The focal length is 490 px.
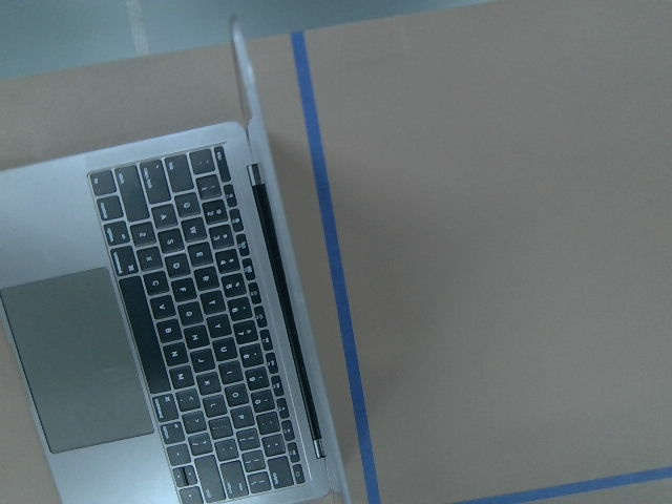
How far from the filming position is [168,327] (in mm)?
365

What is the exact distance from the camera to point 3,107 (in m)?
0.36

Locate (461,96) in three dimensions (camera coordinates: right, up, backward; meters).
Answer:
(0.095, 0.119, -0.368)

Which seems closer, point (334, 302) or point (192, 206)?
point (192, 206)

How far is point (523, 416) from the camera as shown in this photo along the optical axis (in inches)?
15.88

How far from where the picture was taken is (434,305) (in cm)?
39.0

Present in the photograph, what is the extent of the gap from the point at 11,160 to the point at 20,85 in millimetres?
55

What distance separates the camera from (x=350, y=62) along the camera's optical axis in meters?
0.36

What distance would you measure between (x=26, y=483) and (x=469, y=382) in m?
0.36

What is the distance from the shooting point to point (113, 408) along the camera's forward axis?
37.2cm

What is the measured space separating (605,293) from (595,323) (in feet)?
0.09

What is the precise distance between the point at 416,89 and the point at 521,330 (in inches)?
8.15

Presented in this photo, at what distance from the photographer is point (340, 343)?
15.47 inches

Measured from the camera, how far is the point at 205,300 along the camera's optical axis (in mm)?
364

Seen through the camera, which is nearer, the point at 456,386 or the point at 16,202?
the point at 16,202

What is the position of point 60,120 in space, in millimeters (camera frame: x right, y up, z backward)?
(-203, 99, -359)

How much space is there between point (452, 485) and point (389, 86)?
330 millimetres

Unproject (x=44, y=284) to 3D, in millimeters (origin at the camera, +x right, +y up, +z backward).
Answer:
(-214, -22, -358)

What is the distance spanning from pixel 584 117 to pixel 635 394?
0.755ft

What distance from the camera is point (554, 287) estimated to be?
1.274 feet

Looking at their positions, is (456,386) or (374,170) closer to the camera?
(374,170)
